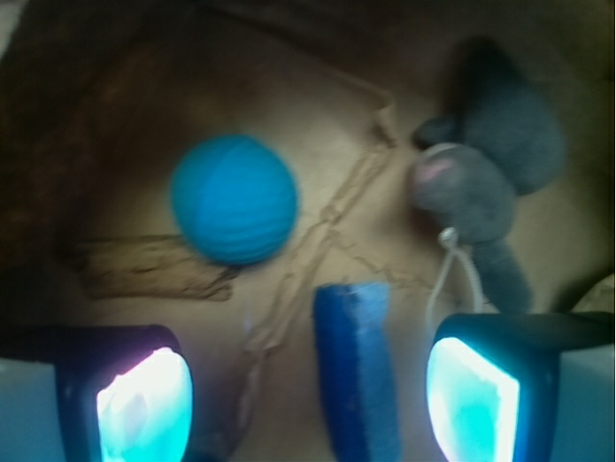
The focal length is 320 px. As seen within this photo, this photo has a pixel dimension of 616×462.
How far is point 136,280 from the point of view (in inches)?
4.99

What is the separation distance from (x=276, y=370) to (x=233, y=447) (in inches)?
1.48

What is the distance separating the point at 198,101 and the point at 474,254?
12.7cm

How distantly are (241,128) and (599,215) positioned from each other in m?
0.172

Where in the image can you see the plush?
[487, 183]

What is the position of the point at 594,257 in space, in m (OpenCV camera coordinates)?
(0.145, 0.010, 0.139)

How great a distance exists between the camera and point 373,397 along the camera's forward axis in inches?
4.39

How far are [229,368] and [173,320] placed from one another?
0.099 feet

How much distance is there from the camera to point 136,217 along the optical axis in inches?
5.05

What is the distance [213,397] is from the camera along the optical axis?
0.128 metres

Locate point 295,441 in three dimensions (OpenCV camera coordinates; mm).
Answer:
(1, 86, 130)

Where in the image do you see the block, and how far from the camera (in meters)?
(357, 371), 0.112 meters

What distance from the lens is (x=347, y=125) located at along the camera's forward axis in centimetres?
13.7

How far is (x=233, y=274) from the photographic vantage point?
130mm

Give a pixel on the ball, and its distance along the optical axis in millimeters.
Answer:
[235,199], 109 millimeters

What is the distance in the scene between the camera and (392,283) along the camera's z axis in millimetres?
134

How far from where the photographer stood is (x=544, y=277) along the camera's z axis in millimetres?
138
